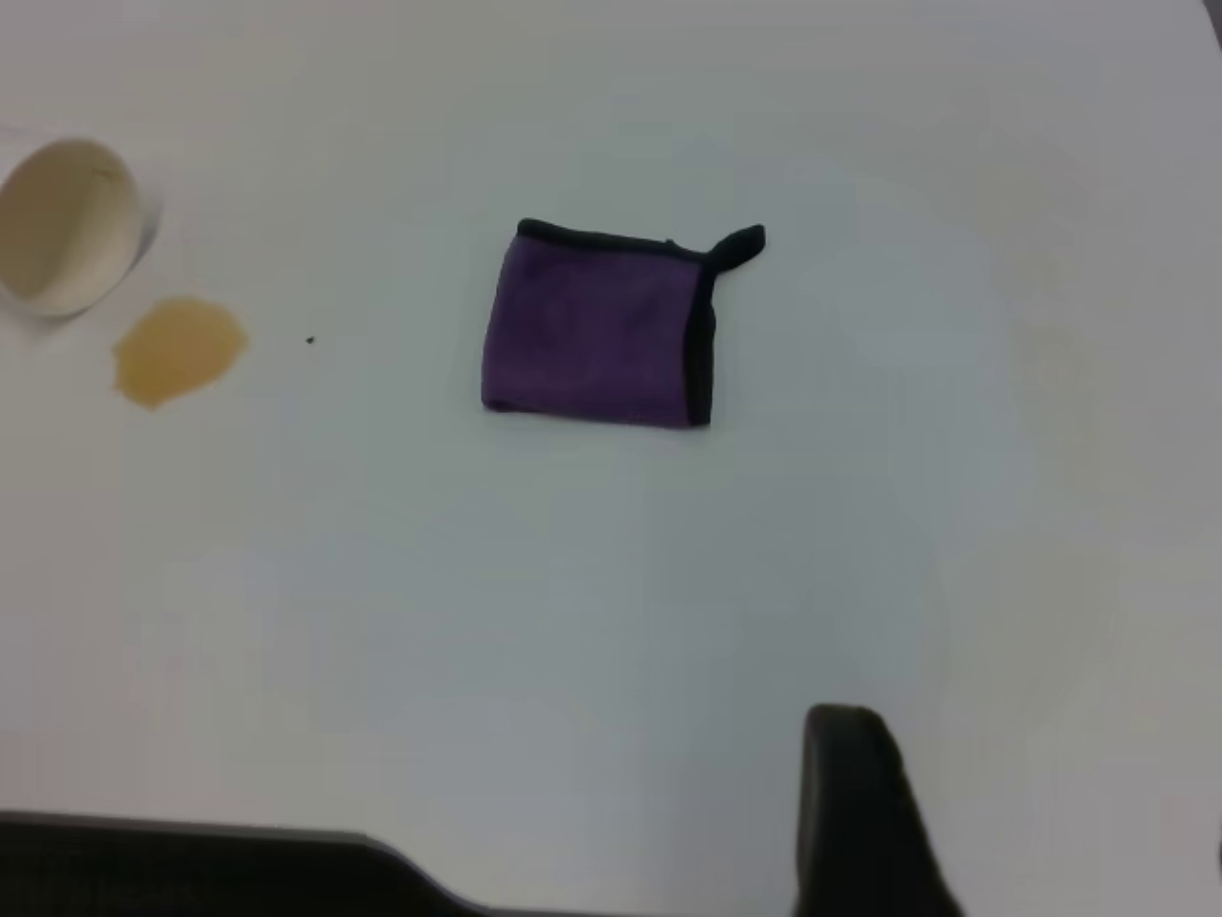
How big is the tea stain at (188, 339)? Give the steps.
Physical size ≈ 6.8 cm
Opposite edges: (130, 398), (223, 305)
Size in pixels = √((223 − 130)² + (398 − 305)²) = 132 px
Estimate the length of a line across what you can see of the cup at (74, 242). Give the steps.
Physical size ≈ 8.8 cm
Opposite edges: (74, 138), (74, 314)
Size in pixels = 314 − 138 = 176 px
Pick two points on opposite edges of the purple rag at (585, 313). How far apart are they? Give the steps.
Physical size ≈ 11.3 cm
Opposite edges: (494, 304), (715, 327)
Size in pixels = √((715 − 494)² + (327 − 304)²) = 222 px
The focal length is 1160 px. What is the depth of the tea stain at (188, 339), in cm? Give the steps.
Distance from the camera = focal length × physical size ÷ size in pixels = 1160 × 6.8 ÷ 132 = 59.8 cm
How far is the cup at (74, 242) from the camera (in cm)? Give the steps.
Distance from the camera = focal length × physical size ÷ size in pixels = 1160 × 8.8 ÷ 176 = 58.0 cm
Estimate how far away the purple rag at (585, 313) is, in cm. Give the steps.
Distance from the camera = focal length × physical size ÷ size in pixels = 1160 × 11.3 ÷ 222 = 59.0 cm
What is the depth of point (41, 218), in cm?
59.5
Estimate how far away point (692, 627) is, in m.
0.51
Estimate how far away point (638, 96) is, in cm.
69.4
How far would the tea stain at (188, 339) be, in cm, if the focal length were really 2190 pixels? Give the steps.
Distance from the camera = focal length × physical size ÷ size in pixels = 2190 × 6.8 ÷ 132 = 112.8 cm
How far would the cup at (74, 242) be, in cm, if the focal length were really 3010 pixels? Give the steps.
Distance from the camera = focal length × physical size ÷ size in pixels = 3010 × 8.8 ÷ 176 = 150.5 cm
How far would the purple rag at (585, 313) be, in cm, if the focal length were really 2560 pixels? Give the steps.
Distance from the camera = focal length × physical size ÷ size in pixels = 2560 × 11.3 ÷ 222 = 130.3 cm
